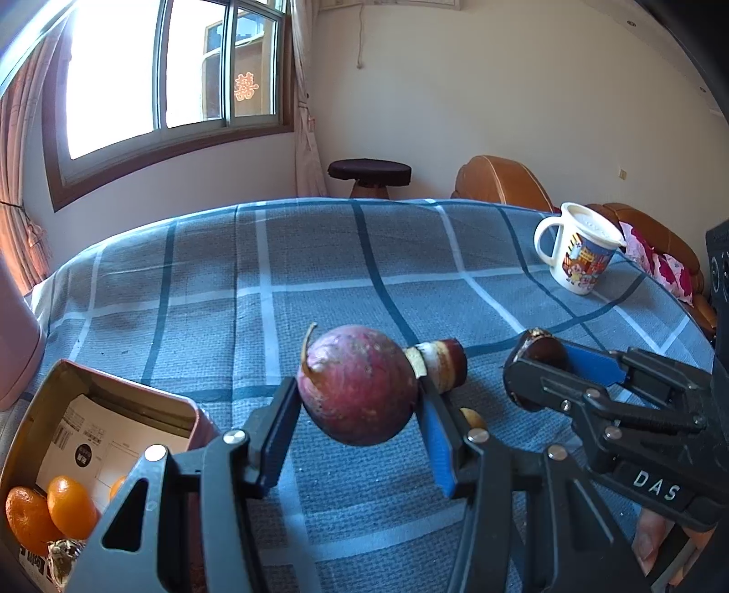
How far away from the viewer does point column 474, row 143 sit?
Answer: 182.4 cm
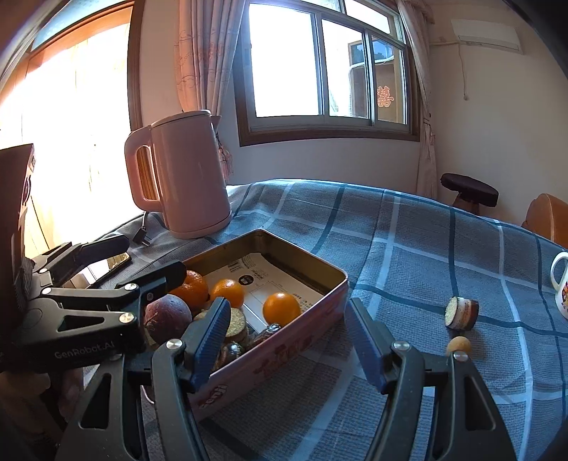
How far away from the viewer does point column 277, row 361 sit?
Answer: 15.3 cm
